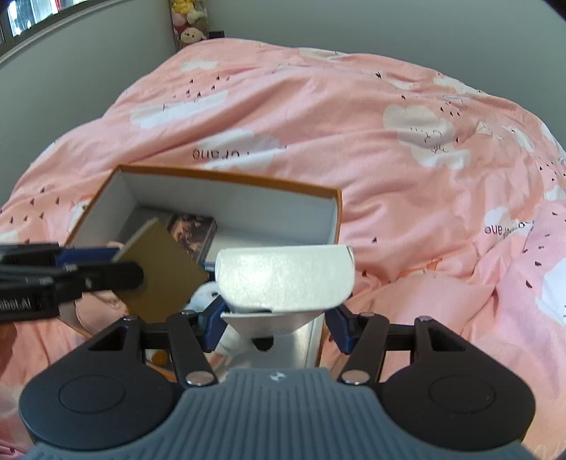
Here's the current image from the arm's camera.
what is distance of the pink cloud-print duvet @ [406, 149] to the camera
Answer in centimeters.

41.4 cm

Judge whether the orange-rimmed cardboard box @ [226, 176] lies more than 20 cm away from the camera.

Yes

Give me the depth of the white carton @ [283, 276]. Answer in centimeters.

9.6 cm

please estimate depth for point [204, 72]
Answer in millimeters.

659 mm

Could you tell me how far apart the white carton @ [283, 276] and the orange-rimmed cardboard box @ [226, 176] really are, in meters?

0.229 m

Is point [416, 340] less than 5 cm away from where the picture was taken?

No

